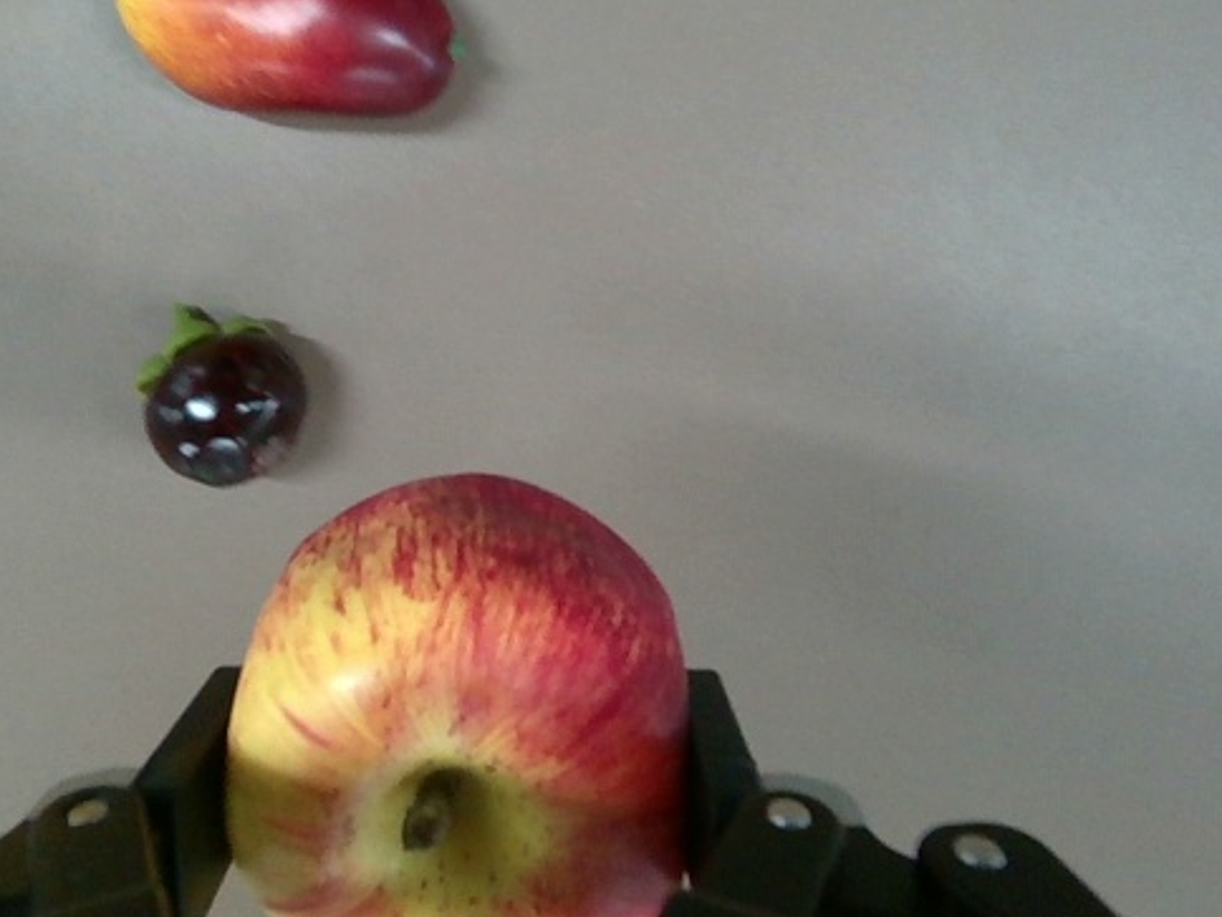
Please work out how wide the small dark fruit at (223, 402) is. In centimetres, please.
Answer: 6.3 centimetres
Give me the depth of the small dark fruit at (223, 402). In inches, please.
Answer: 14.1 inches
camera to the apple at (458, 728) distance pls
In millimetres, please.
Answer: 127 millimetres
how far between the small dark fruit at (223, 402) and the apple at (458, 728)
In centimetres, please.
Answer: 25.4 centimetres
